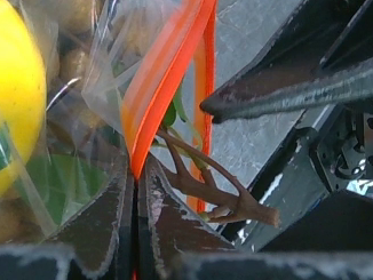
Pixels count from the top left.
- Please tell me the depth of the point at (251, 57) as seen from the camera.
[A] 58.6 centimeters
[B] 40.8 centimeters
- B
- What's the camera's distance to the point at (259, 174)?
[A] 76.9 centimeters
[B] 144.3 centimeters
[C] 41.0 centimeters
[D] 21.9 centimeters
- C
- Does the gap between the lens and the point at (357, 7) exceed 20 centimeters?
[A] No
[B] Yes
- A
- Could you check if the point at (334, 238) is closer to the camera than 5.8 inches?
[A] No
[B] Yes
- A
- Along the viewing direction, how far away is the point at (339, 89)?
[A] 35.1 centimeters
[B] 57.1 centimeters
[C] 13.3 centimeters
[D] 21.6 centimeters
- C
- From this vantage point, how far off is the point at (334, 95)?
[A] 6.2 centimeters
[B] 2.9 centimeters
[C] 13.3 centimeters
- C
